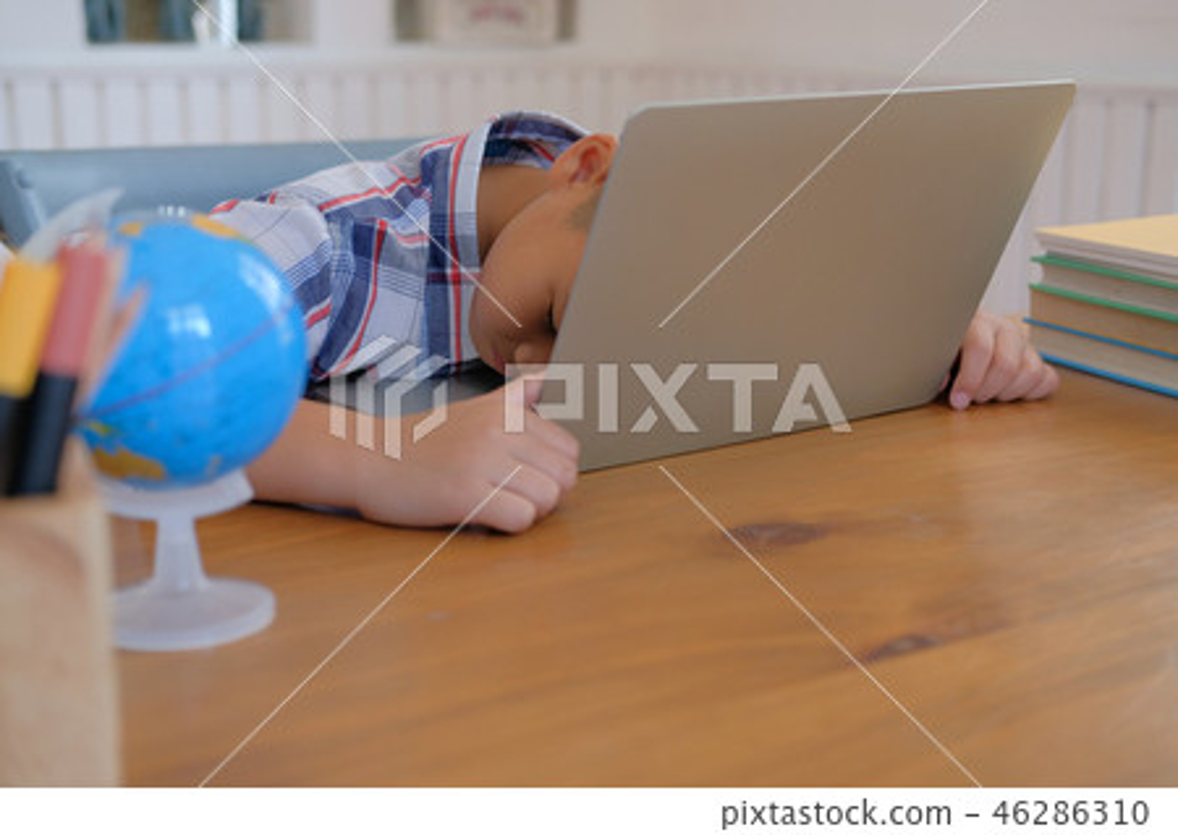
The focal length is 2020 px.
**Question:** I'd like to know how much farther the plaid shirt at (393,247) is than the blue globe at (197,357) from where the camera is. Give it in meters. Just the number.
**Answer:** 0.587

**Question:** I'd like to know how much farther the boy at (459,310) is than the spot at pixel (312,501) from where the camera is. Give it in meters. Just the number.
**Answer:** 0.453

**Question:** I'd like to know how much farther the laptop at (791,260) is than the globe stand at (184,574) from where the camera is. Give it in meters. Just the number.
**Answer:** 0.183

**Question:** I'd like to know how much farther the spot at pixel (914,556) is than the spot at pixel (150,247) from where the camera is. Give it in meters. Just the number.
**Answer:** 0.134

